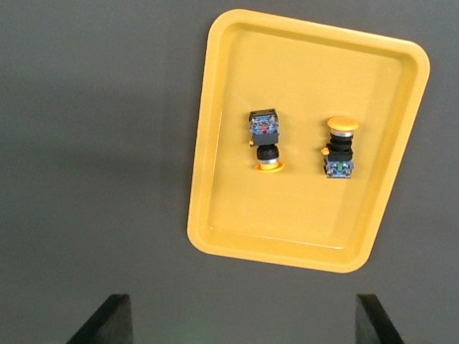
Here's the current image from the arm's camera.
> How wide is the yellow tray near [292, 216], so I know how far to open the claw? Write numbers in words.
Twenty-six centimetres.
> How far is the yellow tray near [292, 216] from where the picture was taken? Write numbers in words.
Fifty-six centimetres.
